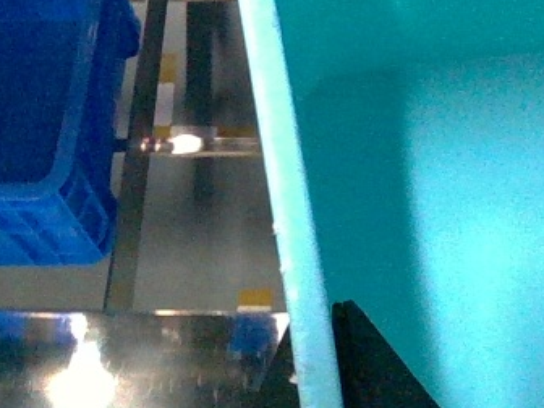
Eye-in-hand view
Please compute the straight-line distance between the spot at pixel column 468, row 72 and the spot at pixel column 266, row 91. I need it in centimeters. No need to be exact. It's about 12 centimeters.
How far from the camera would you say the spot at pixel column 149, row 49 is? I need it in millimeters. Looks like 742 millimeters.
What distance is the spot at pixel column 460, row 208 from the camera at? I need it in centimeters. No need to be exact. About 16 centimeters from the camera.
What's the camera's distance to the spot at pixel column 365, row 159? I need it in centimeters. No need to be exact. Depth: 17 centimeters.
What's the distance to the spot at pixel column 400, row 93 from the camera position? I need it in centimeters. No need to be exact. Around 17 centimeters.
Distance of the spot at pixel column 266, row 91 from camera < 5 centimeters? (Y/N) N
